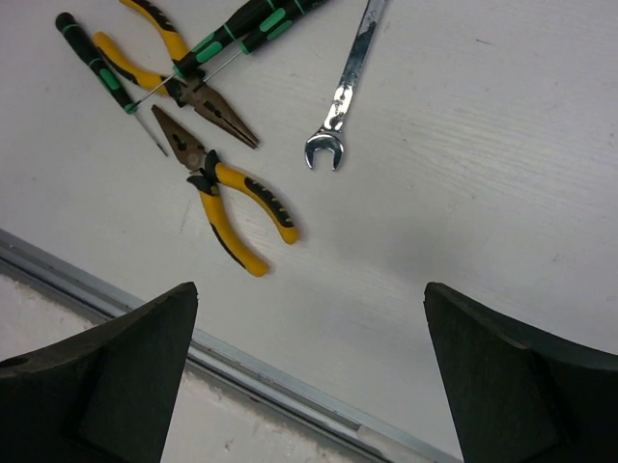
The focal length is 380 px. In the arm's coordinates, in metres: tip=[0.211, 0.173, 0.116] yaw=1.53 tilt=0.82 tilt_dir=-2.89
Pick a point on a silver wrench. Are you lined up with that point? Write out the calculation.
Silver wrench: pixel (326, 139)
Where the gripper would land, going straight down: (364, 255)
Offset right in the image ≈ -0.026 m
Offset up in the image ≈ 0.083 m
Image right, in the arm's axes = (cos(yaw), sin(yaw)) = (cos(1.53), sin(1.53)) = (0.041, 0.999)
Image up, in the arm's axes = (-sin(yaw), cos(yaw)) = (-0.999, 0.041)
Move = offset right × image right + offset up × image up = -0.026 × (0.041, 0.999) + 0.083 × (-0.999, 0.041) = (-0.084, -0.023) m
New position = tip + move = (0.211, 0.173) + (-0.084, -0.023) = (0.127, 0.150) m
Length of the move = √((-0.084)² + (-0.023)²) = 0.087 m
Lined up (within 0.02 m)? 0.087 ≥ 0.02, so no
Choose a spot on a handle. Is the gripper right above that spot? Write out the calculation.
Handle: pixel (226, 235)
Where the gripper would land, going straight down: (364, 255)
Offset right in the image ≈ -0.104 m
Offset up in the image ≈ 0.014 m
Image right, in the arm's axes = (cos(yaw), sin(yaw)) = (cos(1.53), sin(1.53)) = (0.041, 0.999)
Image up, in the arm's axes = (-sin(yaw), cos(yaw)) = (-0.999, 0.041)
Move = offset right × image right + offset up × image up = -0.104 × (0.041, 0.999) + 0.014 × (-0.999, 0.041) = (-0.018, -0.103) m
New position = tip + move = (0.211, 0.173) + (-0.018, -0.103) = (0.193, 0.070) m
Length of the move = √((-0.018)² + (-0.103)²) = 0.105 m
Lined up (within 0.02 m)? 0.105 ≥ 0.02, so no
